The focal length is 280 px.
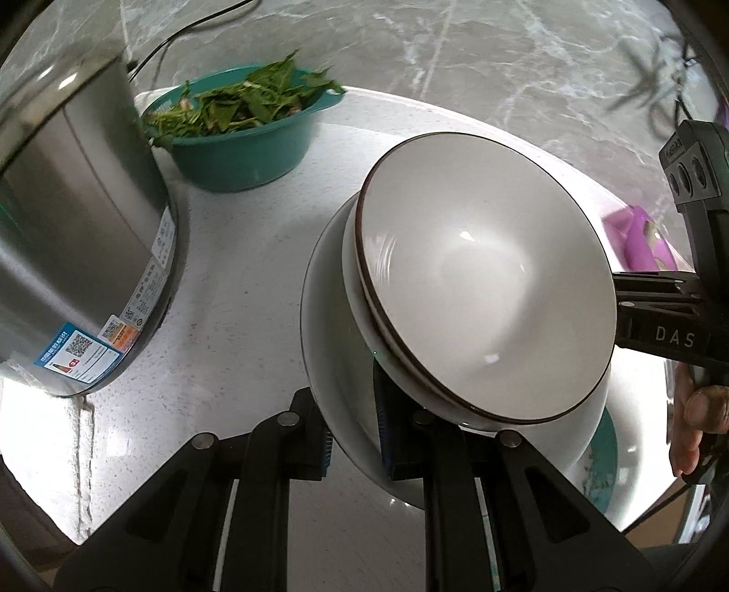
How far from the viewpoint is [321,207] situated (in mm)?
322

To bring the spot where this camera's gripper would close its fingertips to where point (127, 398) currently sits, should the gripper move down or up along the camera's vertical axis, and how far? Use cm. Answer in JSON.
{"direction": "down", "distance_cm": 6.2}

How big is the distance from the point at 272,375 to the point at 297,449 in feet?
0.578

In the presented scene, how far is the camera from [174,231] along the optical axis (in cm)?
20.7

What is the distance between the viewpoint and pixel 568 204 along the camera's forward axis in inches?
4.70

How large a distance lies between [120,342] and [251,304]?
0.431 ft

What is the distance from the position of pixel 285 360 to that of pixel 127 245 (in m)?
0.164

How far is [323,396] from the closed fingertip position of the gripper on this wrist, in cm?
4.6

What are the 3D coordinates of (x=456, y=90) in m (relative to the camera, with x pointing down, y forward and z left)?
(-0.344, 0.358, -0.160)

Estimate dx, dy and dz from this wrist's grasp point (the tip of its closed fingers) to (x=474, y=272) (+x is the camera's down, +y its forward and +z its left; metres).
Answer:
(-0.048, 0.008, -0.060)

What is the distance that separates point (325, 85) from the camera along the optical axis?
0.276 meters

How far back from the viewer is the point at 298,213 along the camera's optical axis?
314mm

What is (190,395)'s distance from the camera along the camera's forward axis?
21.1 centimetres

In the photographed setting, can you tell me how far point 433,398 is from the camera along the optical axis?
2.98 inches

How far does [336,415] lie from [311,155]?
0.375 meters

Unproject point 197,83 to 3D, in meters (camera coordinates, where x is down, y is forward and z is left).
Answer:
(-0.342, 0.297, 0.259)

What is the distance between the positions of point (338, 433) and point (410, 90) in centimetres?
48.5

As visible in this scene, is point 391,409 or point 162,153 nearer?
point 391,409

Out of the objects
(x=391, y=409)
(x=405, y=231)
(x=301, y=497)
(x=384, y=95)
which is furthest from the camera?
(x=384, y=95)

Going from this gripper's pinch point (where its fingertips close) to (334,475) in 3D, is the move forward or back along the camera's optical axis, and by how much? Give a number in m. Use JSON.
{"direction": "forward", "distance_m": 0.068}

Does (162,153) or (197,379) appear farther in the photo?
(162,153)

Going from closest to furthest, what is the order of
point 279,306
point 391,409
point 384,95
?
1. point 391,409
2. point 279,306
3. point 384,95

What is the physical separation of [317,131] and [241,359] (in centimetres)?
36.1

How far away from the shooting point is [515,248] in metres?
0.138

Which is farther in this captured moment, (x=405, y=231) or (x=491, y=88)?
(x=491, y=88)

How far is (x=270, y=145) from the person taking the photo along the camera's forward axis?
0.268 meters

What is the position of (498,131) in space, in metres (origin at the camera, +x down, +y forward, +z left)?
(-0.300, 0.401, -0.249)
